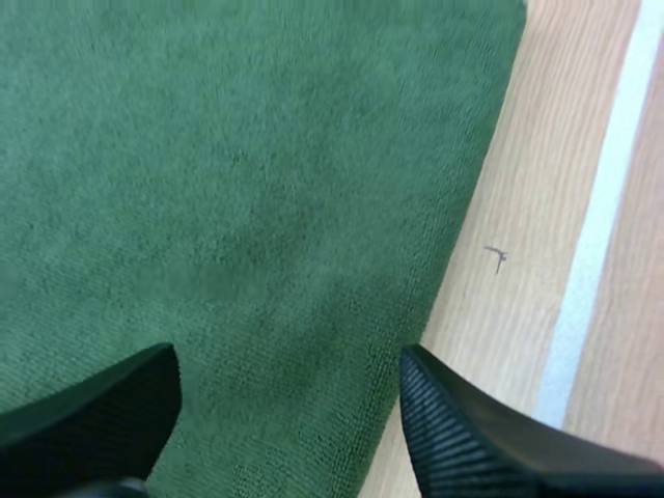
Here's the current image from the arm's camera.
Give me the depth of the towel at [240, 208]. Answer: 0.178 m from the camera.
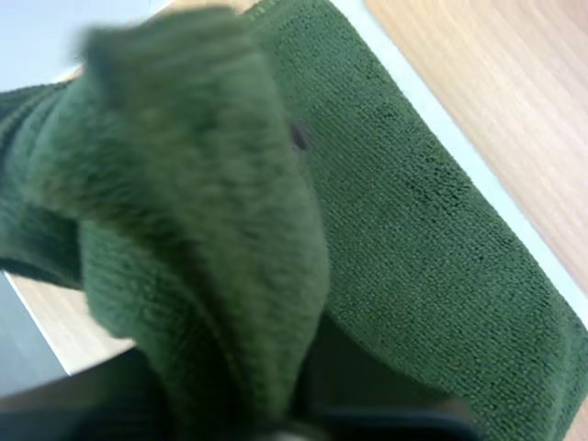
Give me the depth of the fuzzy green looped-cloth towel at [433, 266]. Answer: 0.171 m from the camera.
